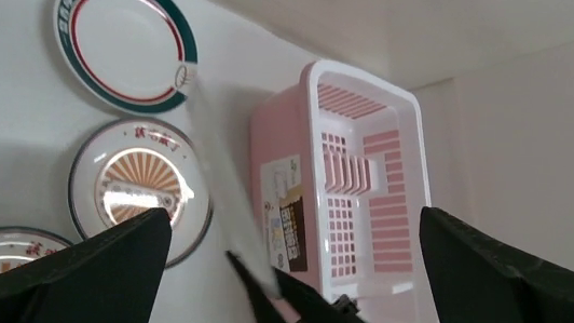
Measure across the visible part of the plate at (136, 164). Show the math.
Real span ≈ 17.5 cm
Edges: (73, 162), (212, 210)
Apparent span = √((212 - 73)² + (210 - 162)²) = 147 px
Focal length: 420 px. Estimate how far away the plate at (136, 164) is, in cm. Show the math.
Depth = focal length × real span / apparent span = 420 × 17.5 / 147 = 50.0 cm
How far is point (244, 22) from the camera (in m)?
0.674
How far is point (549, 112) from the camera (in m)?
0.826
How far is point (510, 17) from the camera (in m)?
0.709
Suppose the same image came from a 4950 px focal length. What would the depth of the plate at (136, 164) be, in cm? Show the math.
Depth = focal length × real span / apparent span = 4950 × 17.5 / 147 = 589.3 cm
